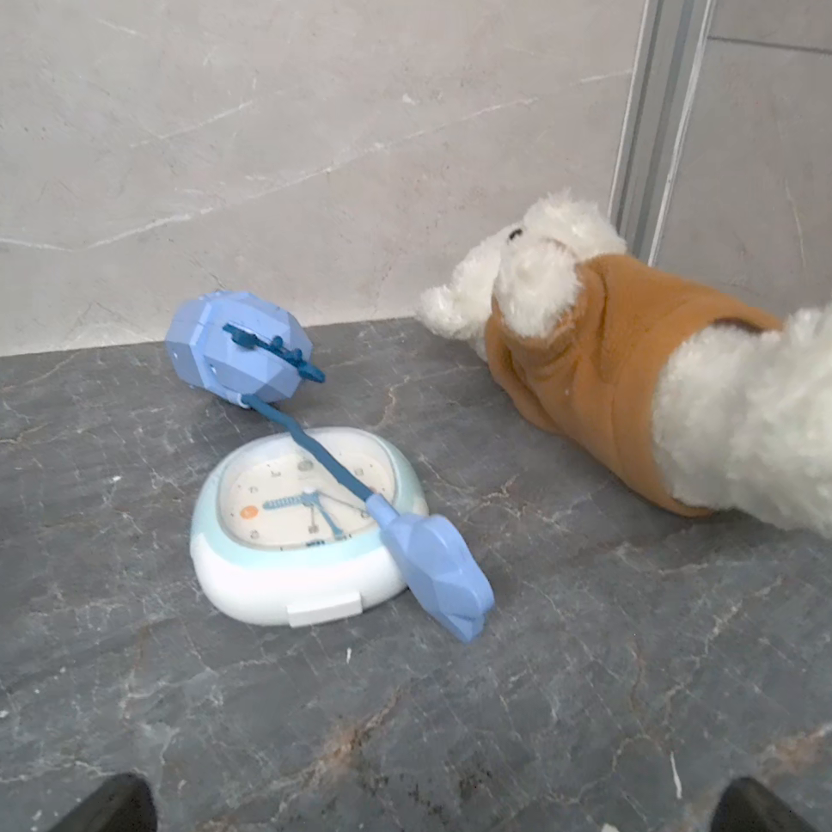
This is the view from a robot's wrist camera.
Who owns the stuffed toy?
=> Can't tell from the photo
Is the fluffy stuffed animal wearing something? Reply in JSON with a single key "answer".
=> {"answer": "yes"}
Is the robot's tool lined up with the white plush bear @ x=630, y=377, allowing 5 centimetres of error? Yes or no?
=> No
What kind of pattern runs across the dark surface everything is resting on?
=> Marble-like veins
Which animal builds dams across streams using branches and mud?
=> The beaver
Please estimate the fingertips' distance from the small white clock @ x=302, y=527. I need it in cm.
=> About 16.3 centimetres
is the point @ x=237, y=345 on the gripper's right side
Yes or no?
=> No
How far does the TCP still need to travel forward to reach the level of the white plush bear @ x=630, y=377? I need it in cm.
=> About 17.8 centimetres
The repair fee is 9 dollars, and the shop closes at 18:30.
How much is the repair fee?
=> 9 dollars
